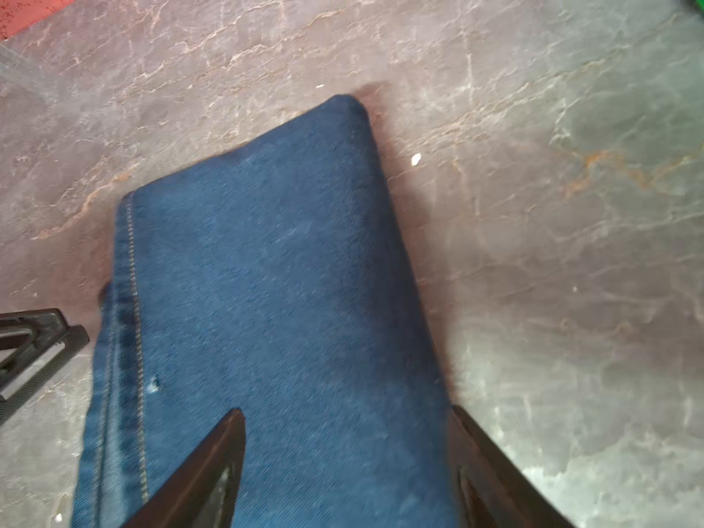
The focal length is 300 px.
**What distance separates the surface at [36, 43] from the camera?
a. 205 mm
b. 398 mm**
b. 398 mm

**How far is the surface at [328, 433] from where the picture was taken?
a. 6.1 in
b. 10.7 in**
a. 6.1 in

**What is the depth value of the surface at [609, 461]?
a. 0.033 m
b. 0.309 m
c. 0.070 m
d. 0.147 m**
d. 0.147 m

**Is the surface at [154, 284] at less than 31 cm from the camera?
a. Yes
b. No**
a. Yes

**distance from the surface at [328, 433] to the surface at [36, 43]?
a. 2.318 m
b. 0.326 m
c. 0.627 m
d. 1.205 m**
c. 0.627 m

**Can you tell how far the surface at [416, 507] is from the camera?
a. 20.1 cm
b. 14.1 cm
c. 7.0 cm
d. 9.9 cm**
b. 14.1 cm

